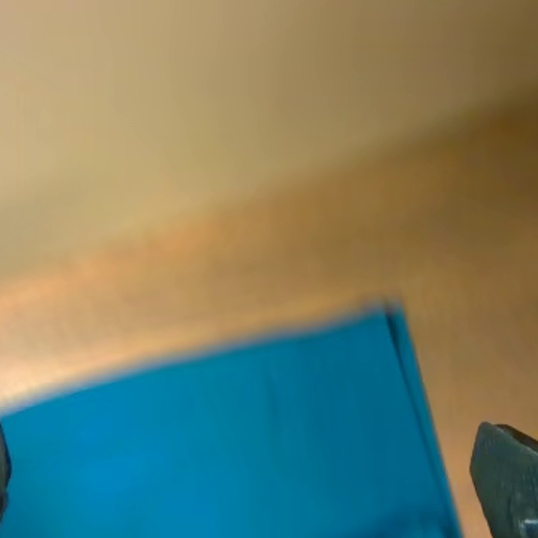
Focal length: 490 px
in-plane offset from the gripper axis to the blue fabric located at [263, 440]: right: 1 centimeter / down: 24 centimeters
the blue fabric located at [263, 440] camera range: 42 centimeters
